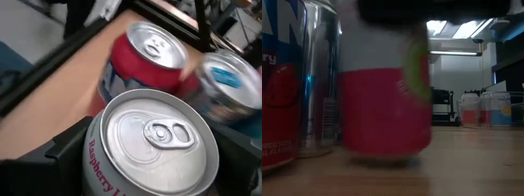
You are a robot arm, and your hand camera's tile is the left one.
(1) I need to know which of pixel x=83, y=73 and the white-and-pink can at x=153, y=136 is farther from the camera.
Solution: Pixel x=83, y=73
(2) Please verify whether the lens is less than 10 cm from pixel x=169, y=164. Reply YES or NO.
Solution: YES
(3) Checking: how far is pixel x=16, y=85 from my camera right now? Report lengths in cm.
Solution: 20.5 cm
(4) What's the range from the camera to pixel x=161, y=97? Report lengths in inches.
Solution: 3.9 in
